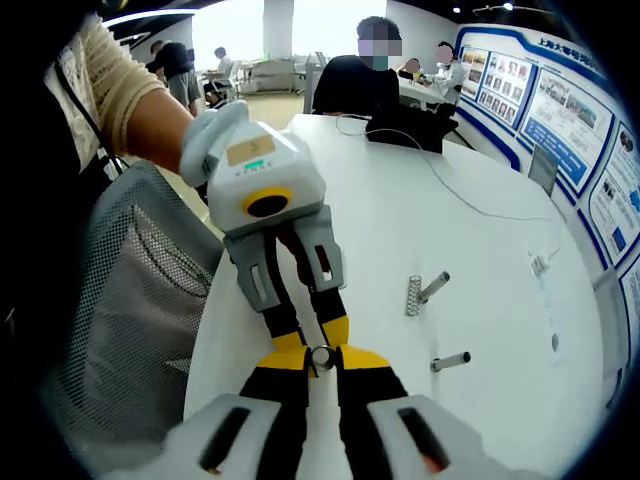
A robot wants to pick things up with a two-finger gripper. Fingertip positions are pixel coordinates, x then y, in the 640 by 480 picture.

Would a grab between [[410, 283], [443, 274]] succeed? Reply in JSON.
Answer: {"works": true}

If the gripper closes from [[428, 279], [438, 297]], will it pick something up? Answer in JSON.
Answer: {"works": true}

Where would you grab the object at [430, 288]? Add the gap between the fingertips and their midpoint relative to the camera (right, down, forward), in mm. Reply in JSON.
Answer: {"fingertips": [[425, 306], [437, 273]], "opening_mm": 50, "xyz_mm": [122, 47, 213]}

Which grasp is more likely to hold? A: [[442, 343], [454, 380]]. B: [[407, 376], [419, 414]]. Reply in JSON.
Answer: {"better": "A", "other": "misses"}

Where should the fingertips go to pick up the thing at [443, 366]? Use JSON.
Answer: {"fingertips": [[439, 376], [458, 350]]}

